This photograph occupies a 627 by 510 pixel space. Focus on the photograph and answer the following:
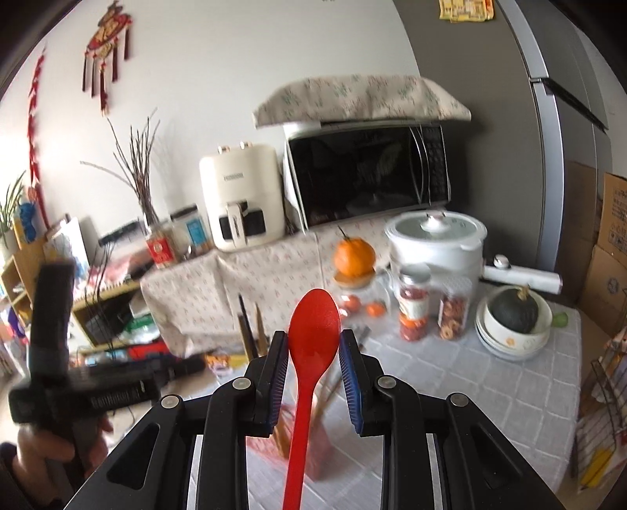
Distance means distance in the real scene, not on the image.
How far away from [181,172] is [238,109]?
1.074 ft

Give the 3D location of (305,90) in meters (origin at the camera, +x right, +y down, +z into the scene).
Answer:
(-0.022, -0.435, 0.445)

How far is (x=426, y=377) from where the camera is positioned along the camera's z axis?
360 millimetres

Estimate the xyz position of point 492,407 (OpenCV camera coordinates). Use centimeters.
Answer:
(28.1, 20.7, 26.3)

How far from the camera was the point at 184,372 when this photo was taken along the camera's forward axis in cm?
16.5

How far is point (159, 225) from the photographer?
24.91 inches

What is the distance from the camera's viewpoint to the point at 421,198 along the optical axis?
0.63 meters

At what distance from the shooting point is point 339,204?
23.89 inches

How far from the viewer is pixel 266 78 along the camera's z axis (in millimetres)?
674

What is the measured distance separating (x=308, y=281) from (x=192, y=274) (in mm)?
356

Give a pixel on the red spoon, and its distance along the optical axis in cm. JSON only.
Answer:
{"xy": [311, 353], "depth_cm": 11.3}

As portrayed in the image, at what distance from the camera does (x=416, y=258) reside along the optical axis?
436mm

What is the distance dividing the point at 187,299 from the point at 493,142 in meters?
1.09

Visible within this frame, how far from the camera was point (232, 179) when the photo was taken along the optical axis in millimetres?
582

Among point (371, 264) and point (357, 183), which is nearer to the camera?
point (371, 264)

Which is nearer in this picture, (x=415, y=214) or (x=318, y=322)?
(x=318, y=322)

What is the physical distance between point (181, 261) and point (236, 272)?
0.19 m

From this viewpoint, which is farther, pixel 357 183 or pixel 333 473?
pixel 357 183
